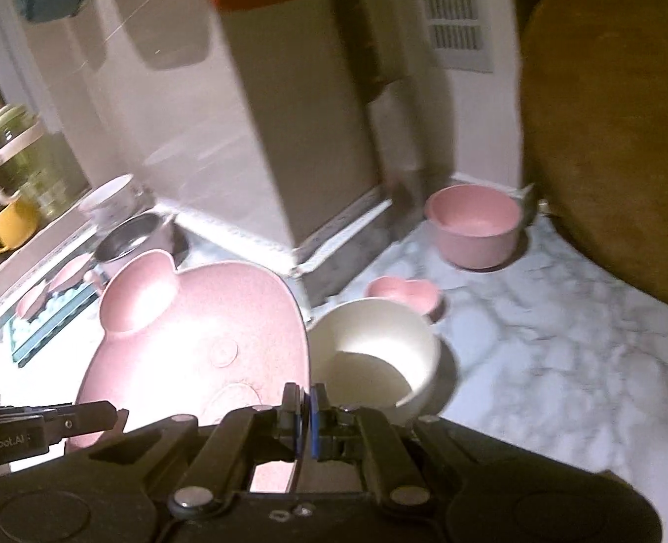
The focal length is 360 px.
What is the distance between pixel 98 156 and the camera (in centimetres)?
56.9

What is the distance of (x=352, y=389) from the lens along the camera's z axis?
310 mm

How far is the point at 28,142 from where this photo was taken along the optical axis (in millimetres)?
448

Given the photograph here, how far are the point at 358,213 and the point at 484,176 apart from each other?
0.559 ft

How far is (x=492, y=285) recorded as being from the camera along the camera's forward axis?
375mm

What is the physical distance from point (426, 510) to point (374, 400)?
25.8 cm

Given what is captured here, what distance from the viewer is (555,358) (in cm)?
29.2

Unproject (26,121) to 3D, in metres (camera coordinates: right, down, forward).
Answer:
(-0.538, -0.292, 0.450)

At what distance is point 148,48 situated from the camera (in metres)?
0.295

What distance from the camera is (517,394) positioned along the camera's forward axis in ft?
0.905

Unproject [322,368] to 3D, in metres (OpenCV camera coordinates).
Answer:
(-0.010, 0.086, 0.320)

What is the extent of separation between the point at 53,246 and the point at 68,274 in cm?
9.7

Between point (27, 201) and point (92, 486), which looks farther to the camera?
point (27, 201)

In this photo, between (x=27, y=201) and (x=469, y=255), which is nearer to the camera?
(x=469, y=255)

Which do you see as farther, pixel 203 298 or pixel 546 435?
pixel 546 435

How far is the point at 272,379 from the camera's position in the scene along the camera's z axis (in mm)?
171

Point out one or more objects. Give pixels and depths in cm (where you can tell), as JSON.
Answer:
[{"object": "pink plate", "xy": [193, 344], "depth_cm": 20.1}, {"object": "small pink heart dish", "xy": [405, 292]}, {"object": "round wooden board", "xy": [617, 132]}, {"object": "cream bowl", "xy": [376, 349], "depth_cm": 33.4}, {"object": "pink bowl", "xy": [474, 223], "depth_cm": 44.1}]

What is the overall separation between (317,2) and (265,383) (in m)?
0.323
